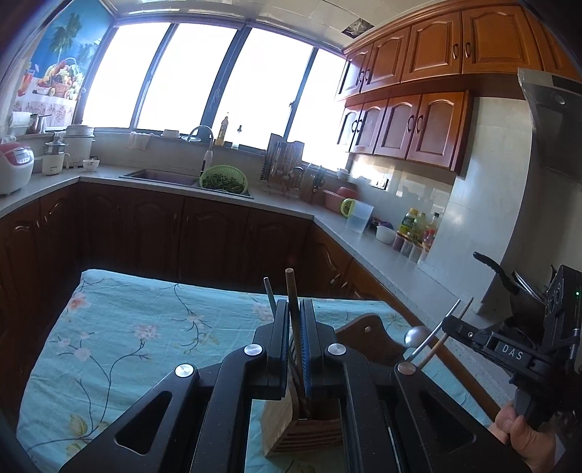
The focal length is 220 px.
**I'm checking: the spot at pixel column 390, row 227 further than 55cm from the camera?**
yep

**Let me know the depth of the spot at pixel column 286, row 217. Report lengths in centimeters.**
122.0cm

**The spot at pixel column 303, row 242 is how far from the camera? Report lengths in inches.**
51.8in

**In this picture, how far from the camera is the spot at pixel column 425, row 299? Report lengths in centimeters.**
58.8cm

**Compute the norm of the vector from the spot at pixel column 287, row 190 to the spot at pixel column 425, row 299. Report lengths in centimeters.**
120.2cm

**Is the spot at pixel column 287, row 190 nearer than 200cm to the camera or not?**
yep

